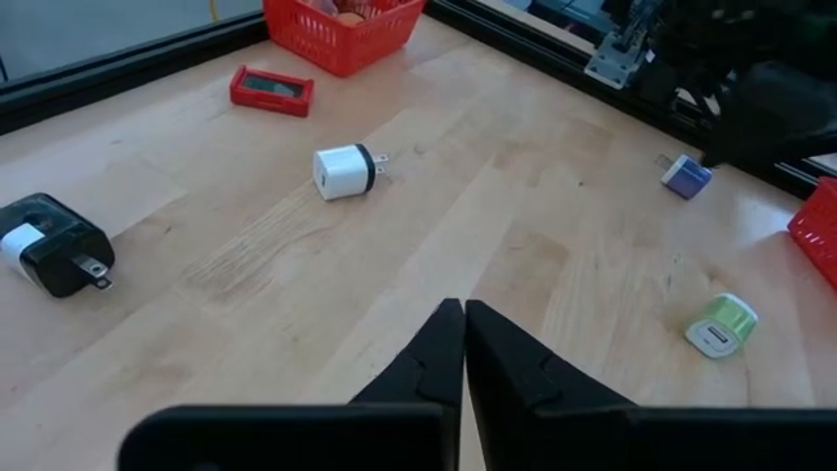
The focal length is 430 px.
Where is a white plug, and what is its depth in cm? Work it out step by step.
Position in the image: (347, 168)
Edge pixels: (346, 147), (355, 194)
Apparent size = sqrt((355 - 346)^2 + (194 - 147)^2) = 48 px
Actual size: about 3.3 cm
Distance from the camera = focal length * actual size / apparent size = 430 * 3.3 / 48 = 29.6 cm
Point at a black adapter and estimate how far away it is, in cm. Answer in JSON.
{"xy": [56, 249], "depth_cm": 19.0}
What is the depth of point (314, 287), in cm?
24.7
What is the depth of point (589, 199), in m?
0.372
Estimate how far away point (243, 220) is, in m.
0.265
